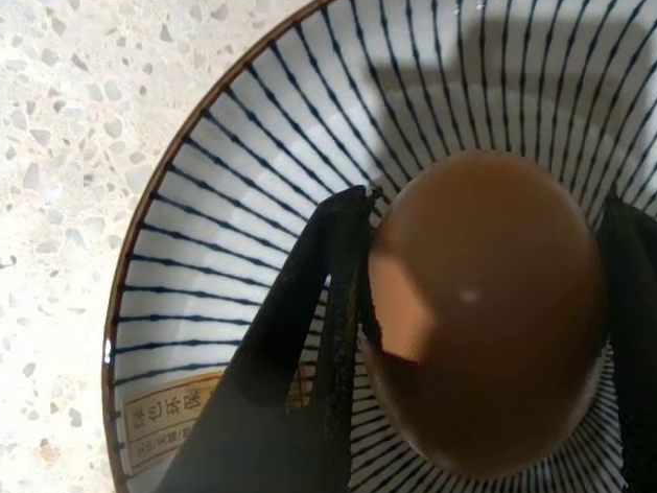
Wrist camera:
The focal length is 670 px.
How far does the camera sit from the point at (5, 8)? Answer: 169 millimeters
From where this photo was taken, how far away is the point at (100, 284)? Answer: 169 millimeters
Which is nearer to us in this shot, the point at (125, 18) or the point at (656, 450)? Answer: the point at (656, 450)
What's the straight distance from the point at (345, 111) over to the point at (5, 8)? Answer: 84 millimeters
